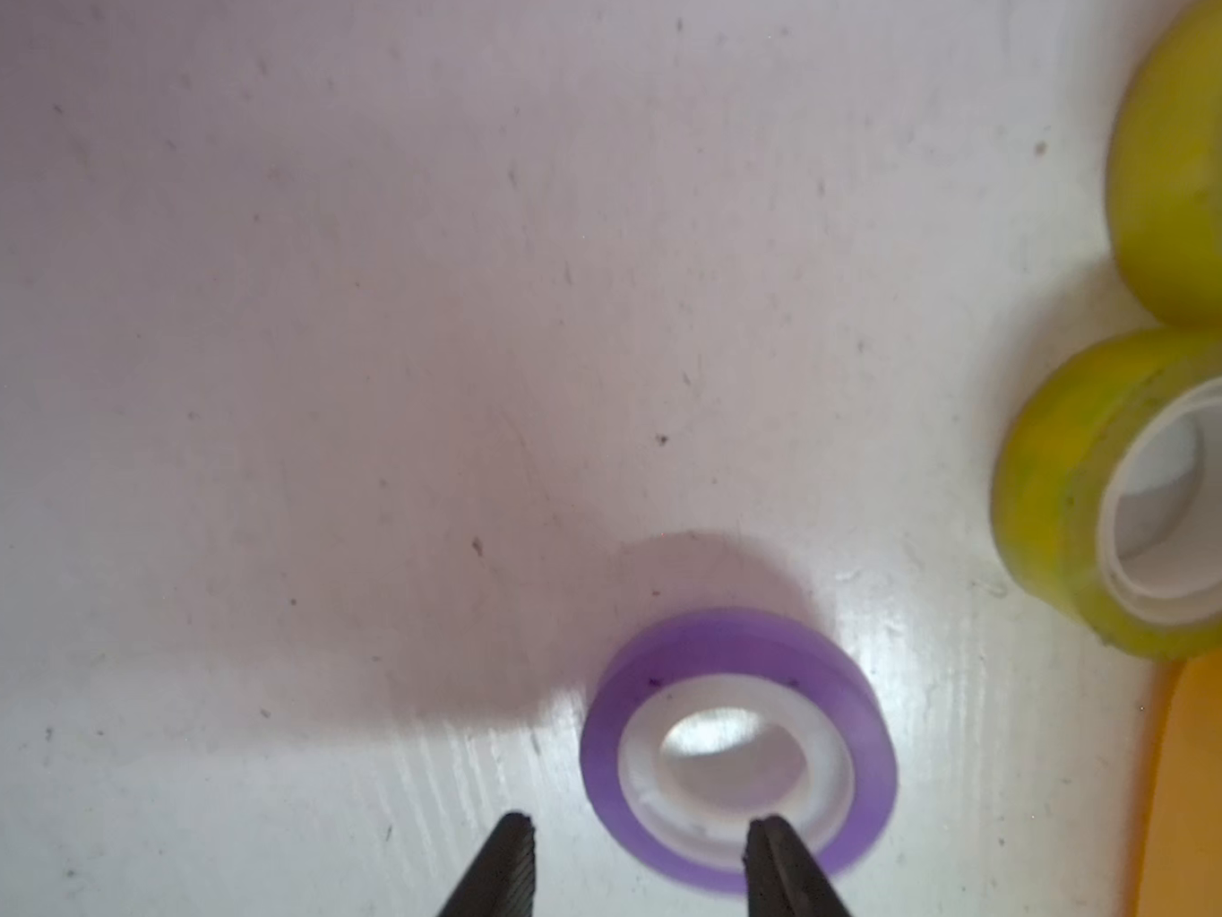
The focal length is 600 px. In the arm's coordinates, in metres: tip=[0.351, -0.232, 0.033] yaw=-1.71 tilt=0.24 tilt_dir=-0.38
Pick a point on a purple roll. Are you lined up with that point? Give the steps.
Purple roll: pixel (721, 662)
Going straight down, the gripper lands at: (631, 794)
Gap right in the image ≈ 0.015 m
Gap up in the image ≈ 0.024 m
Image right, in the arm's axes = (cos(yaw), sin(yaw)) = (cos(-1.71), sin(-1.71)) = (-0.139, -0.990)
Image up, in the arm's axes = (-sin(yaw), cos(yaw)) = (0.990, -0.139)
Move = gap right × image right + gap up × image up = 0.015 × (-0.139, -0.990) + 0.024 × (0.990, -0.139) = (0.022, -0.018) m
Goal = tip + move = (0.351, -0.232) + (0.022, -0.018) = (0.373, -0.250) m
Distance to move = √(0.022² + (-0.018)²) = 0.028 m
Lined up (within 0.02 m)? 0.028 ≥ 0.02, so no
